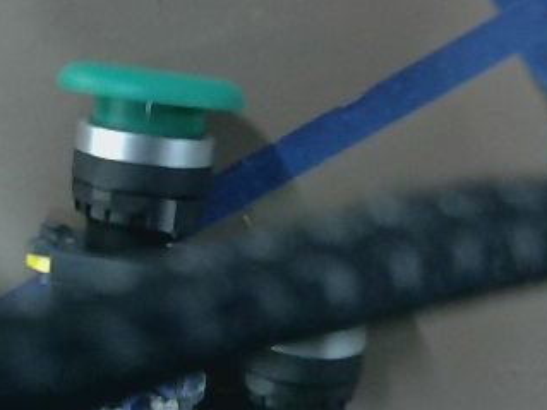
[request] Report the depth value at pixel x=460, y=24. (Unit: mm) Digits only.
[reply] 195
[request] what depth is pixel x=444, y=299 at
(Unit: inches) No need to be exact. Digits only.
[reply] 8
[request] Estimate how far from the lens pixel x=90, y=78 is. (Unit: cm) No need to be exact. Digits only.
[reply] 15
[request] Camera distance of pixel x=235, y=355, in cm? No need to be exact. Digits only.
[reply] 17
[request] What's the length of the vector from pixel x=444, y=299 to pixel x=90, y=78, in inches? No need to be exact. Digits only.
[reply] 4
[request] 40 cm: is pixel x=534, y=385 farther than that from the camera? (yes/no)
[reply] no
